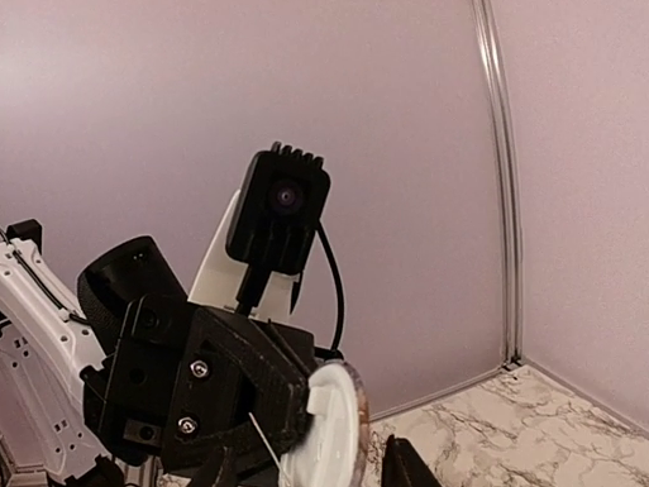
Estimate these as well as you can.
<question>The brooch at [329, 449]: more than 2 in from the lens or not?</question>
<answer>Yes</answer>
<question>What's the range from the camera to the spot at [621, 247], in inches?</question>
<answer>Roughly 21.9 in.</answer>
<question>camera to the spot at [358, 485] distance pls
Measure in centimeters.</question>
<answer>The camera is 7.3 cm from the spot at [358, 485].</answer>
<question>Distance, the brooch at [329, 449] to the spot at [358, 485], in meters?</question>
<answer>I get 0.012 m.</answer>
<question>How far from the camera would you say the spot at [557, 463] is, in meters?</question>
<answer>0.499 m from the camera.</answer>
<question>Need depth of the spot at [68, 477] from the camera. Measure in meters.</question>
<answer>0.385 m or so.</answer>
